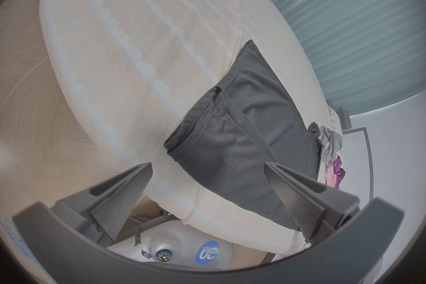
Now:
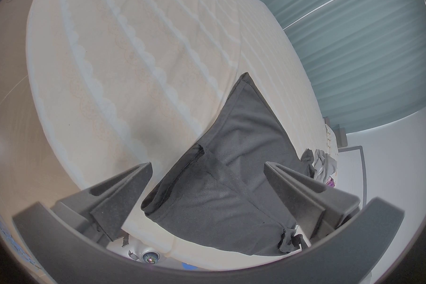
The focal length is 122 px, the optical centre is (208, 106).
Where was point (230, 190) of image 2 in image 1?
[248, 137]
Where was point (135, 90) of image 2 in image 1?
[158, 41]
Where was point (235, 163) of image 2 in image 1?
[249, 113]
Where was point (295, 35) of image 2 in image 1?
[293, 20]
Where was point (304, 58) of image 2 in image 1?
[303, 41]
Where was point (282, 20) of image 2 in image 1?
[279, 5]
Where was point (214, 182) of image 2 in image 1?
[232, 124]
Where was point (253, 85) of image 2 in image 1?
[258, 51]
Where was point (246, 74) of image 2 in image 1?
[250, 41]
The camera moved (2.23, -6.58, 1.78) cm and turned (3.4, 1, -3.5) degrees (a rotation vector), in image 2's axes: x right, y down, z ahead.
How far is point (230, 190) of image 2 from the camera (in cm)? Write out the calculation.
In image 1: (248, 137)
Lens distortion: too large to triangulate
Depth by eye ~ 16.6 cm
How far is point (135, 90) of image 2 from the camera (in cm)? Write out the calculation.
In image 1: (158, 41)
Lens distortion: too large to triangulate
Depth by eye ~ 13.7 cm
